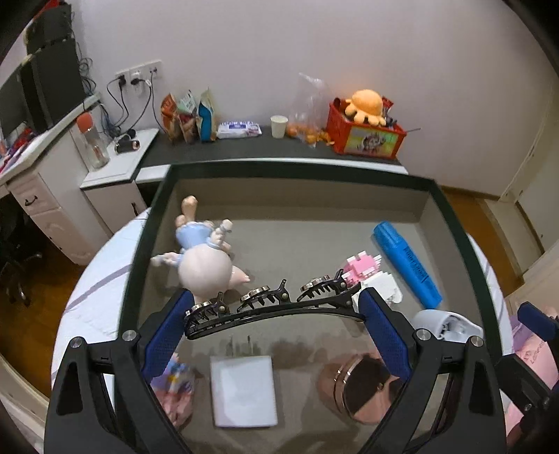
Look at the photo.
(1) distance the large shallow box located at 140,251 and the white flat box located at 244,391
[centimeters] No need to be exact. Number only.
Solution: 11
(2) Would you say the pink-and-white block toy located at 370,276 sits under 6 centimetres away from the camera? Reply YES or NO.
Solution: NO
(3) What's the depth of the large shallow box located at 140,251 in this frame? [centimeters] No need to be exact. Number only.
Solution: 12
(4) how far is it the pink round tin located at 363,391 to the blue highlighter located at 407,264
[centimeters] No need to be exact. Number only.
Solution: 13
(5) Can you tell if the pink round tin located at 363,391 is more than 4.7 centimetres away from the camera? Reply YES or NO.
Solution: YES
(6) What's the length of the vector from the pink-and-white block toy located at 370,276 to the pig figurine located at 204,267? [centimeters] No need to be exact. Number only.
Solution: 12
